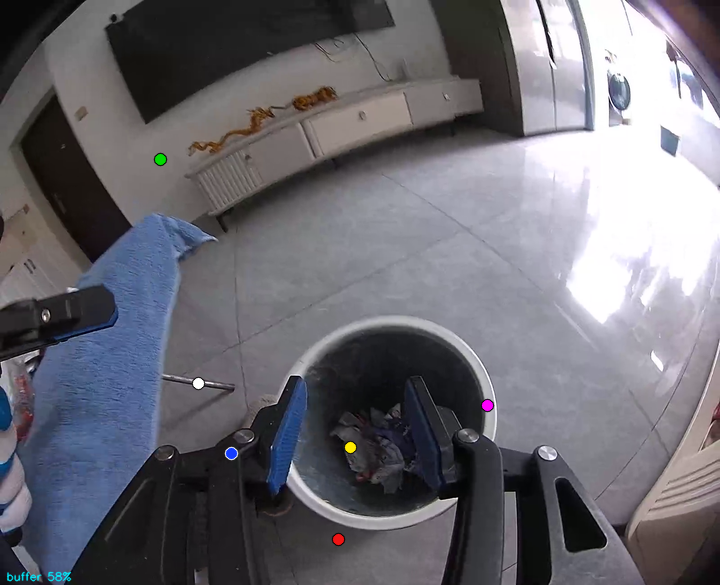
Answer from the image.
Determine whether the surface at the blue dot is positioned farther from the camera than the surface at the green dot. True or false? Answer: false
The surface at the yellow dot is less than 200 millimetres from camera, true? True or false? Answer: false
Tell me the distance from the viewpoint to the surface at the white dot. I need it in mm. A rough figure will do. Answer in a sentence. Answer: It's about 620 millimetres away.
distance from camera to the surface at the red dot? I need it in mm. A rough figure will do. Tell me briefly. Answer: 385 millimetres.
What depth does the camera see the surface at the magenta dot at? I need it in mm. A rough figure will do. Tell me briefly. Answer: 247 millimetres from the camera.
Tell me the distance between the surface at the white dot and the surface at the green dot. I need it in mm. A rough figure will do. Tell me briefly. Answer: Somewhere around 1391 millimetres.
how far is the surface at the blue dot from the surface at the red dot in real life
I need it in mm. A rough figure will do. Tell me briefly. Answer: ~491 millimetres
